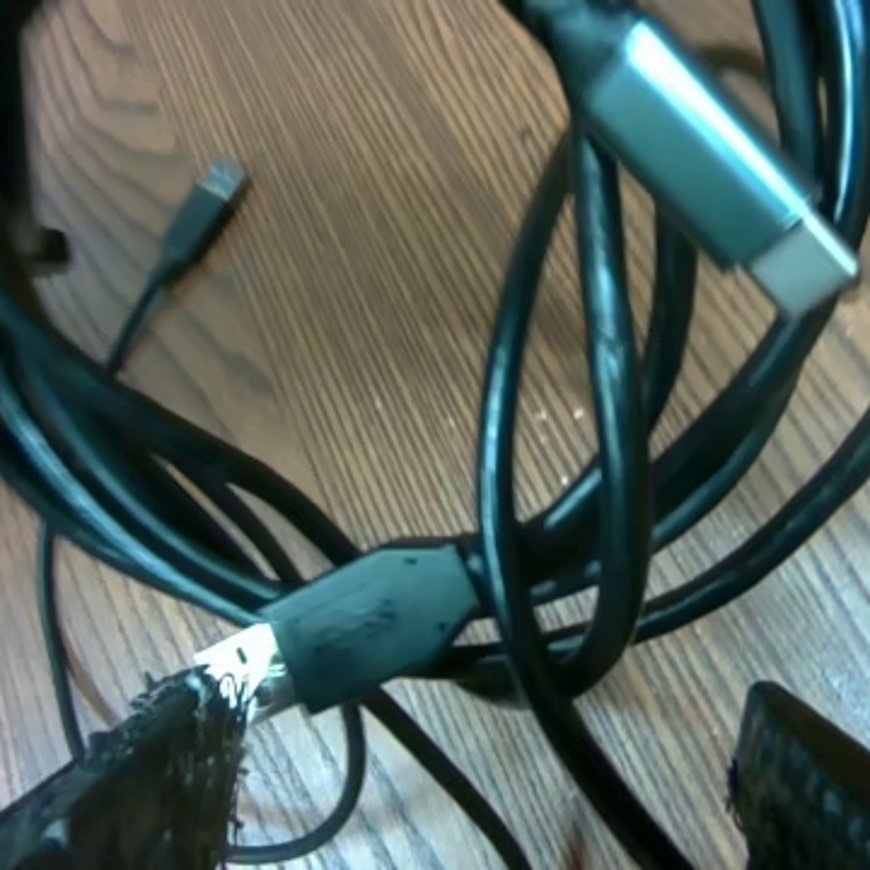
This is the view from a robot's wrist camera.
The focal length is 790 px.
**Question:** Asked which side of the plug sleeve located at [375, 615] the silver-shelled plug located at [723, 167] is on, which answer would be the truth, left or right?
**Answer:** Right.

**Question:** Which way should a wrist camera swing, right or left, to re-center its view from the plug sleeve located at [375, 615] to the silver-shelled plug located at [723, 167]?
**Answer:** Right.

